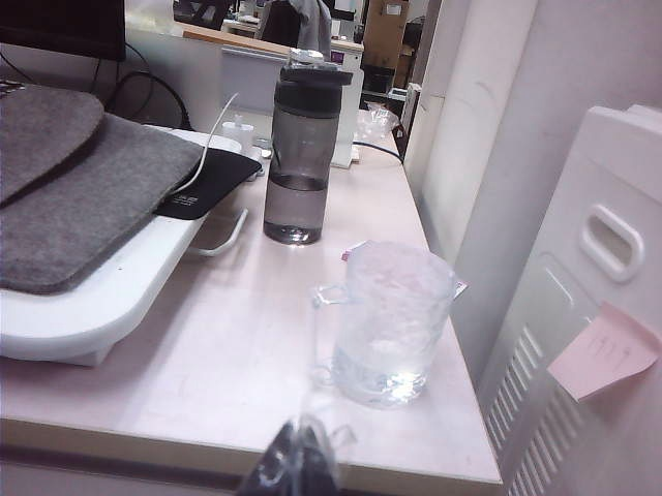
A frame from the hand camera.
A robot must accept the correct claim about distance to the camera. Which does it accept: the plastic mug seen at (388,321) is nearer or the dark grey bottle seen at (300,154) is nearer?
The plastic mug is nearer.
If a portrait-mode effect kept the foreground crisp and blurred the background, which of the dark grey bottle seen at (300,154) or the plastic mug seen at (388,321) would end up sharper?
The plastic mug.
